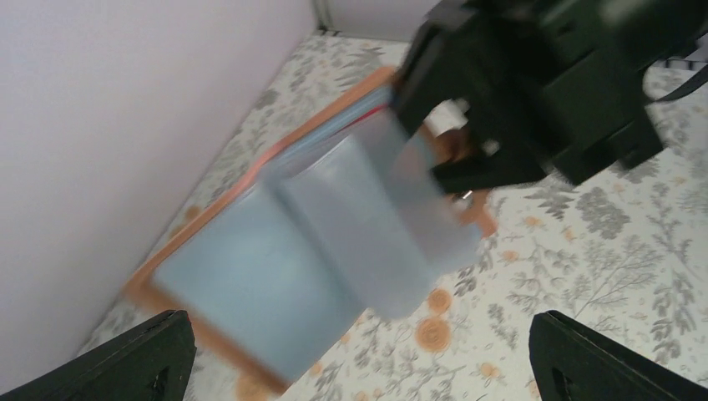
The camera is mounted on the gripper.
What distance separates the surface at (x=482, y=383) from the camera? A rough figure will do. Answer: It's roughly 38 centimeters from the lens.
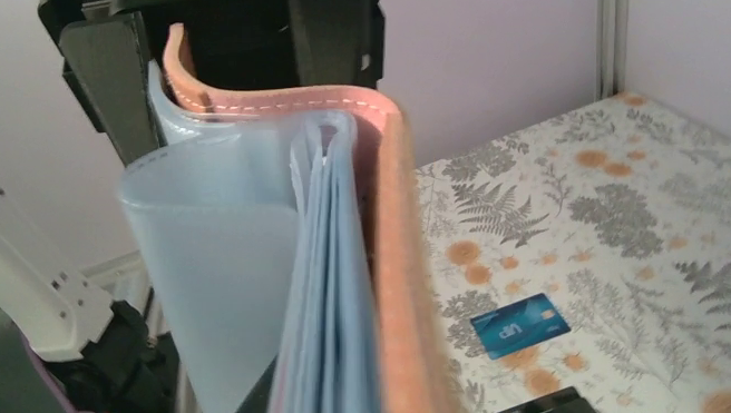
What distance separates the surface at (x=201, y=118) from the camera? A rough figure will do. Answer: It's roughly 10 centimeters from the lens.
